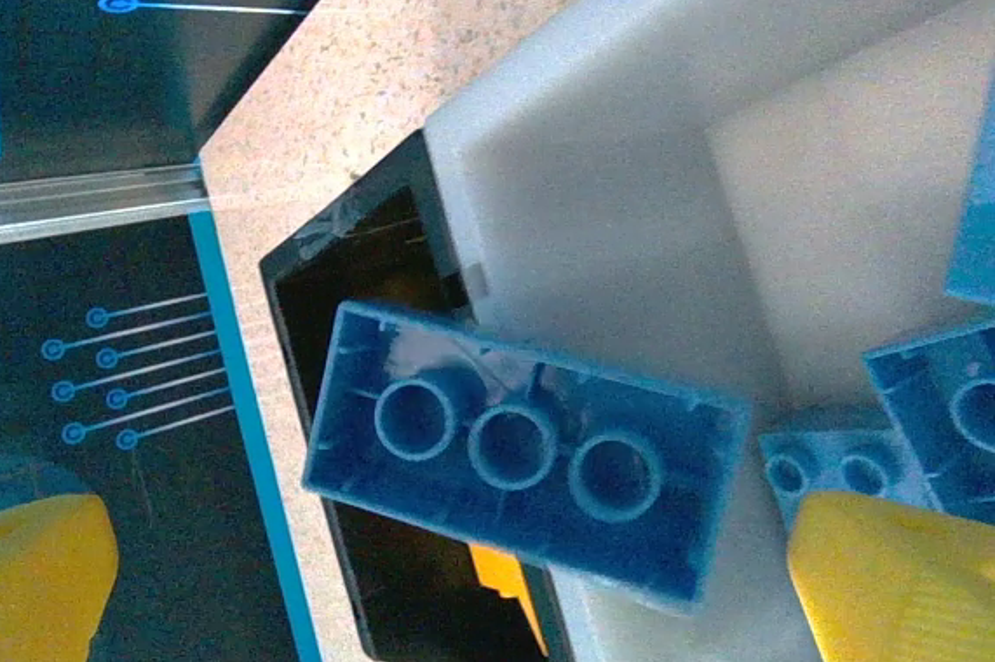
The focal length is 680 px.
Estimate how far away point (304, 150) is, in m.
0.38
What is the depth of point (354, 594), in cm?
22.7
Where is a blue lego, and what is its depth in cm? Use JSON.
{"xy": [455, 432], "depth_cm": 10.9}
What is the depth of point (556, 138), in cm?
13.1
